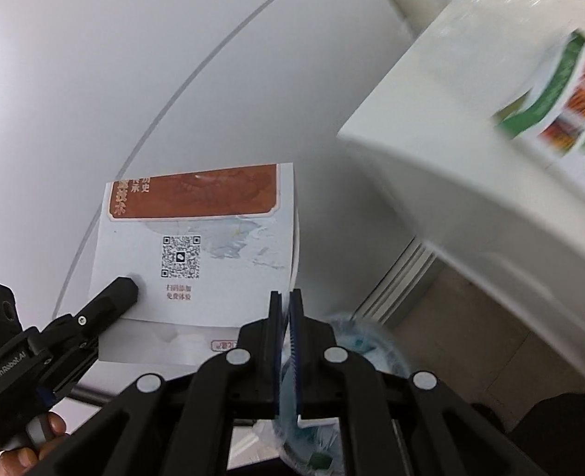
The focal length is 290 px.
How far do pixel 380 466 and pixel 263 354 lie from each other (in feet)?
0.173

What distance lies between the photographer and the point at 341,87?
1.237 feet

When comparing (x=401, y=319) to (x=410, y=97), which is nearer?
(x=410, y=97)

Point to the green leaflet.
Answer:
(577, 110)

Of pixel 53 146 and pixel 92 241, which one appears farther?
pixel 92 241

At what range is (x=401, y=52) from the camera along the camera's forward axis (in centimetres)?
38.3

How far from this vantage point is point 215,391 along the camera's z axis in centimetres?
6.3

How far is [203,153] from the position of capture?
13.29 inches

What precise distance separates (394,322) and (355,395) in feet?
2.006

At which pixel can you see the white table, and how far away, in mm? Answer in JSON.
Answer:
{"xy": [447, 167], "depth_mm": 161}

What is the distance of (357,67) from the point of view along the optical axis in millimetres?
369

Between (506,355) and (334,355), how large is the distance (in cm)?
63.9

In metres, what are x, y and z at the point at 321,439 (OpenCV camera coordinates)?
(0.045, 0.300, 0.346)

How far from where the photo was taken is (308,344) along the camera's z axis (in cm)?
8.9

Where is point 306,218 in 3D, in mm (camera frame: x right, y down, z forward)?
(24, -33, 478)

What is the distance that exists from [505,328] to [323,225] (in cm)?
48.5

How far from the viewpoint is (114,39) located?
0.687 feet

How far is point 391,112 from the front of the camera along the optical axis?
20.6 centimetres

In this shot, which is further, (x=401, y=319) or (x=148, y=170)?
(x=401, y=319)
